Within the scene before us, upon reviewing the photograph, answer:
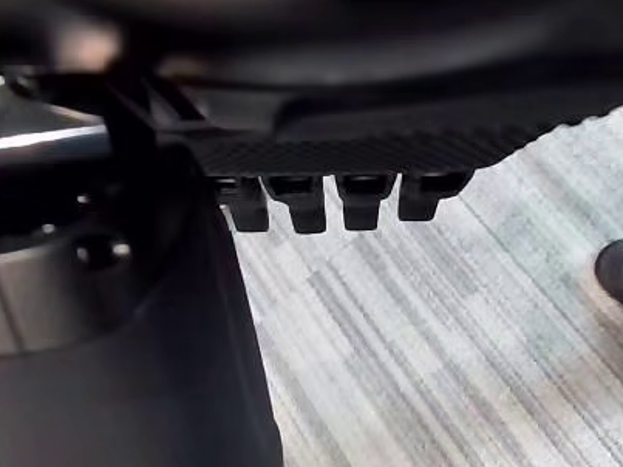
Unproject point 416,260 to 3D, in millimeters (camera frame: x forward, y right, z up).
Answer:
(620, 140, -37)

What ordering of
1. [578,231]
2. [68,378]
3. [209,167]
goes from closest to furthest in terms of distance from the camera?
[68,378] → [209,167] → [578,231]

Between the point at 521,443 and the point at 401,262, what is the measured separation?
10.43 inches

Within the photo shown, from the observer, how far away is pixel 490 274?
1.889 ft

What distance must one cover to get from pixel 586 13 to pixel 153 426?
0.057 metres

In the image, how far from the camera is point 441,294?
597 millimetres

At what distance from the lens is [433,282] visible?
1.982ft

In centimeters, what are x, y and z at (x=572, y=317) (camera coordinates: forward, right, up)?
(52.7, 30.0, -9.7)

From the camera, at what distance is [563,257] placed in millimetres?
544

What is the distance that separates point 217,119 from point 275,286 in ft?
2.166

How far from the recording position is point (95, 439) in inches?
1.65

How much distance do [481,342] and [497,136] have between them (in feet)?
1.802

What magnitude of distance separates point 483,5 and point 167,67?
0.099 ft

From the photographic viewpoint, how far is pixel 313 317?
2.197 ft

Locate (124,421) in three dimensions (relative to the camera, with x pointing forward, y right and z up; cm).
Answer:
(4.3, -1.8, -1.8)

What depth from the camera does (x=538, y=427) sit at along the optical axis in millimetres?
516

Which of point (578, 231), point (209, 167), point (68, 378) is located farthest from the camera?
point (578, 231)

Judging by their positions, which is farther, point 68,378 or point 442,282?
point 442,282

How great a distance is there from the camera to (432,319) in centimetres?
59.4

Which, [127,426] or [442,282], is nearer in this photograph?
[127,426]

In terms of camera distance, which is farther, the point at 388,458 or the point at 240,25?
the point at 388,458

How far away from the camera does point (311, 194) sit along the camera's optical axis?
0.363 feet

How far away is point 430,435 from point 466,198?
1.004ft
